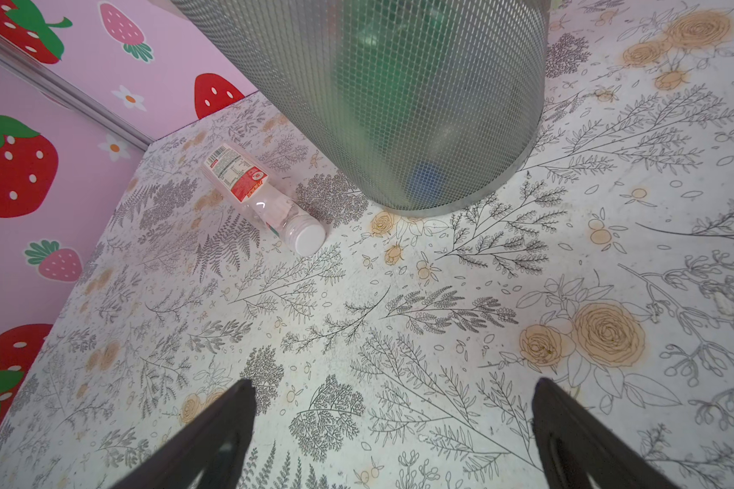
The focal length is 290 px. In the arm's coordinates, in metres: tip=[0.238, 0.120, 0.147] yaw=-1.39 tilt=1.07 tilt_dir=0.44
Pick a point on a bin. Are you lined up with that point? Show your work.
Bin: pixel (388, 96)
Spot straight below the gripper: (472, 407)
Offset right in the image: about -0.001 m
Offset up in the image: about 0.147 m
Image right, in the arm's axes = (cos(yaw), sin(yaw)) = (cos(-1.39), sin(-1.39)) = (0.180, -0.984)
Image up, in the arm's axes = (-sin(yaw), cos(yaw)) = (0.984, 0.180)
Move = offset right * image right + offset up * image up = -0.001 * (0.180, -0.984) + 0.147 * (0.984, 0.180) = (0.144, 0.027) m
Goal = tip + move = (0.238, 0.120) + (0.144, 0.027) = (0.382, 0.147) m
Distance to move = sqrt(0.144^2 + 0.027^2) = 0.147 m
Lined up (within 0.02 m)? 0.147 >= 0.02, so no
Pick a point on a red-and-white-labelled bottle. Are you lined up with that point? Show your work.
Red-and-white-labelled bottle: pixel (261, 197)
Spot straight below the gripper: (472, 407)
Offset right in the image: about -0.200 m
Offset up in the image: about 0.197 m
Image right, in the arm's axes = (cos(yaw), sin(yaw)) = (cos(-1.39), sin(-1.39)) = (0.180, -0.984)
Image up, in the arm's axes = (-sin(yaw), cos(yaw)) = (0.984, 0.180)
Move = offset right * image right + offset up * image up = -0.200 * (0.180, -0.984) + 0.197 * (0.984, 0.180) = (0.158, 0.232) m
Goal = tip + move = (0.238, 0.120) + (0.158, 0.232) = (0.396, 0.352) m
Distance to move = sqrt(0.158^2 + 0.232^2) = 0.281 m
Lined up (within 0.02 m)? 0.281 >= 0.02, so no
